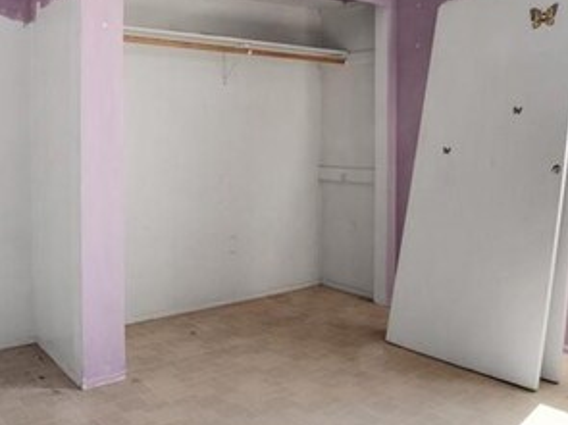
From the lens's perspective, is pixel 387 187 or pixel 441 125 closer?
pixel 441 125

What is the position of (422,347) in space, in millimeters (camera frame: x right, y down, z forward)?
(756, 719, 3378)

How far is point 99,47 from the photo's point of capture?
114 inches

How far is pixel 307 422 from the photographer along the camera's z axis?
2641 millimetres

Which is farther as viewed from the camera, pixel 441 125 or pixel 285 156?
pixel 285 156

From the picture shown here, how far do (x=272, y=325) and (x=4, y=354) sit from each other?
1.48 metres

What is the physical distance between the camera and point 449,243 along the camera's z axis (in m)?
3.31

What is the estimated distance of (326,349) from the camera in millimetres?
3494

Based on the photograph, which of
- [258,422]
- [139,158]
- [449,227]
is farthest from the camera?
[139,158]

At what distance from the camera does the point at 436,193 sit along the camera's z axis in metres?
3.43

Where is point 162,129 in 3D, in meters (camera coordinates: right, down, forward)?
(-0.79, -0.56, 4.08)

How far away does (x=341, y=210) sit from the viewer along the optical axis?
4741 mm

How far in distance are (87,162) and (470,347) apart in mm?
2084

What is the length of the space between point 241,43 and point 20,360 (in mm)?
2258

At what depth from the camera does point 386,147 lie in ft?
13.6

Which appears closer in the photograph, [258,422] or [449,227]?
[258,422]

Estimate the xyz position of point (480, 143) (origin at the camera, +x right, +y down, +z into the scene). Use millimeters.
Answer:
(1058, -375, 3229)

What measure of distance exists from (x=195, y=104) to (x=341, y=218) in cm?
142

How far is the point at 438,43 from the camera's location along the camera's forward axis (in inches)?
139

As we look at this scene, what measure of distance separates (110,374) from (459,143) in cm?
214

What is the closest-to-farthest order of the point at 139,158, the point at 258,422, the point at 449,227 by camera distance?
the point at 258,422
the point at 449,227
the point at 139,158

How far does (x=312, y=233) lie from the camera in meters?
4.88

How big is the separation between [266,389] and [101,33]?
184cm
